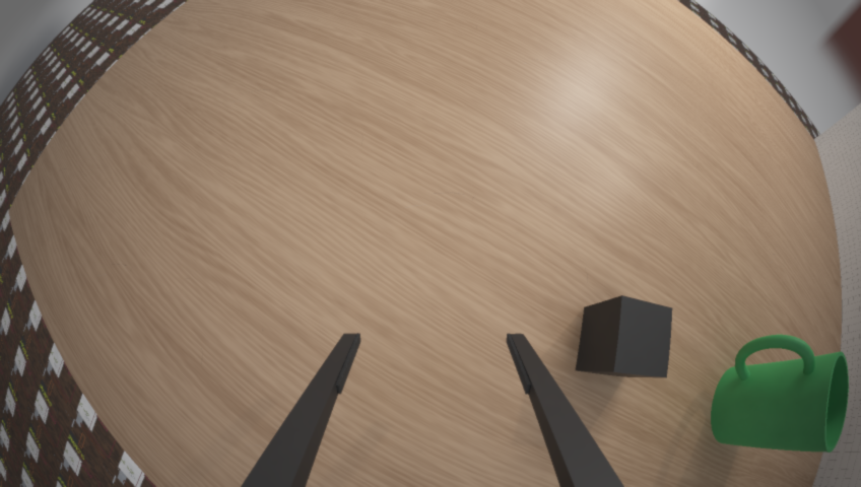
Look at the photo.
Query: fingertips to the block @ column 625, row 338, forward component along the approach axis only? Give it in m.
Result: 0.010 metres.
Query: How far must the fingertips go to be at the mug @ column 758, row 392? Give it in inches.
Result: 10.0 inches.
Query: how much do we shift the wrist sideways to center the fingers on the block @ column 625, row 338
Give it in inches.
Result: 4.1 inches right.
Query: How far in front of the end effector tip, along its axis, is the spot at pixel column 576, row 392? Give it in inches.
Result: 1.1 inches.
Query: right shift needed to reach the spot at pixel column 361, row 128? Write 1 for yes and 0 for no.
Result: 0
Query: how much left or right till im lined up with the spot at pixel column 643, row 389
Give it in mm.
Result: 149 millimetres right.
